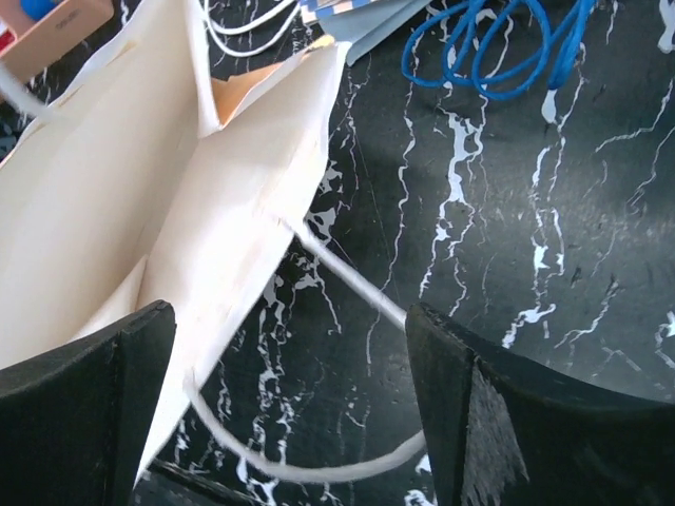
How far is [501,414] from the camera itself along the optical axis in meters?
0.081

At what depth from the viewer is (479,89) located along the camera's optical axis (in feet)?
0.963

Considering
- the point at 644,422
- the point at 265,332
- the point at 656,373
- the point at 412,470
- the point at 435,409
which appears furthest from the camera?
the point at 265,332

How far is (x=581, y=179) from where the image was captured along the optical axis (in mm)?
304

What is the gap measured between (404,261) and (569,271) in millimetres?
107

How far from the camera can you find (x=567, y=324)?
0.305 meters

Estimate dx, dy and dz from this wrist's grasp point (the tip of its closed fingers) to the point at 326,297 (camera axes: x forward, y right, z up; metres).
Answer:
(0.209, 0.007, -0.016)

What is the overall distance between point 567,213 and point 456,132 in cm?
9.2

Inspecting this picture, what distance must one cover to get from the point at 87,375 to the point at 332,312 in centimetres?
27.2

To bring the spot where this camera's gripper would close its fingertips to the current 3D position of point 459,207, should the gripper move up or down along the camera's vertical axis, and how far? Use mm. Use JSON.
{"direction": "up", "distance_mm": 51}

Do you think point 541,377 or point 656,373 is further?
point 656,373

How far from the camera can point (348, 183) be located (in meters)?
0.351

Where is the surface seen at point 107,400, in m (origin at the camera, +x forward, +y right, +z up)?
(0.097, -0.051, -0.033)

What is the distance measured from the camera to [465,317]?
326mm

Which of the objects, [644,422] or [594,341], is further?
[594,341]

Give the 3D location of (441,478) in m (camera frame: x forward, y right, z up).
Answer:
(0.114, 0.026, -0.056)

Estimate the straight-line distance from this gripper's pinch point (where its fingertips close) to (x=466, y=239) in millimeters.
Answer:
208

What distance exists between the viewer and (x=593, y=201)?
301mm

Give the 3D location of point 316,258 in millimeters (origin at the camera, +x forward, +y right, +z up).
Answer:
(360, -17, -5)

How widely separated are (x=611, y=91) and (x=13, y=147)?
19.82 inches

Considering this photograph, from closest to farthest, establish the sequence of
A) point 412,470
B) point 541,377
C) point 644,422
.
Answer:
point 644,422 < point 541,377 < point 412,470

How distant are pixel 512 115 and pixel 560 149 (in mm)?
39

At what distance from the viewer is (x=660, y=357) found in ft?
0.951

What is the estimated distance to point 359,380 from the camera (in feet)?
1.145

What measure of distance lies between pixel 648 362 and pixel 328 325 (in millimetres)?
210

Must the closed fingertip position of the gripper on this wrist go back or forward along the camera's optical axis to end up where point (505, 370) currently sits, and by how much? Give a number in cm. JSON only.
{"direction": "back", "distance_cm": 6.0}

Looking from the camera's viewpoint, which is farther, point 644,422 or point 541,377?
point 541,377
